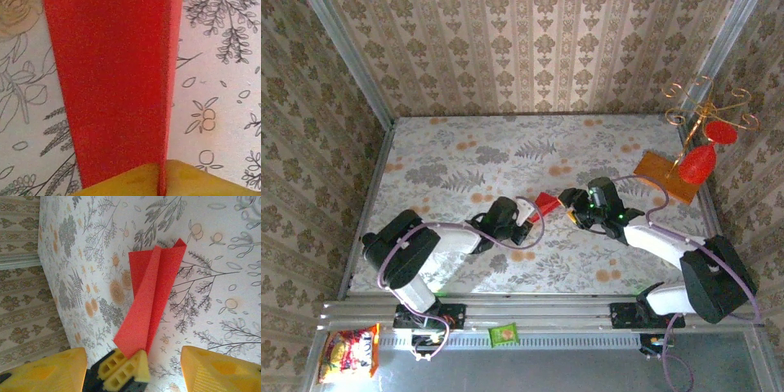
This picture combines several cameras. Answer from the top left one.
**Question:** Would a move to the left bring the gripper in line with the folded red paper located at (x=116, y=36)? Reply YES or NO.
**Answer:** YES

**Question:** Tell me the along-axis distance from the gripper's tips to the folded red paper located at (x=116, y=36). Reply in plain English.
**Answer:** The remaining forward travel before the fingers are even with the folded red paper located at (x=116, y=36) is 4.9 cm.

